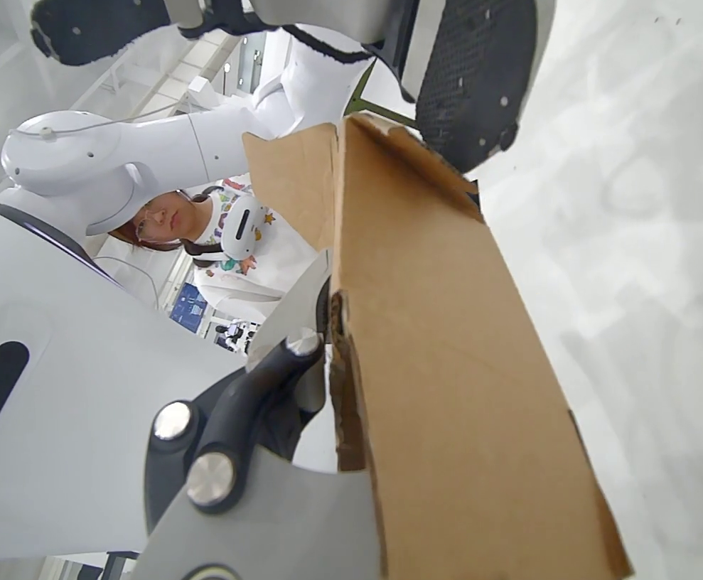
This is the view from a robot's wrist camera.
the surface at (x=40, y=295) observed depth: 26 cm.
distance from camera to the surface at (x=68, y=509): 27 cm.
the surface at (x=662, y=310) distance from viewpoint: 20 cm.
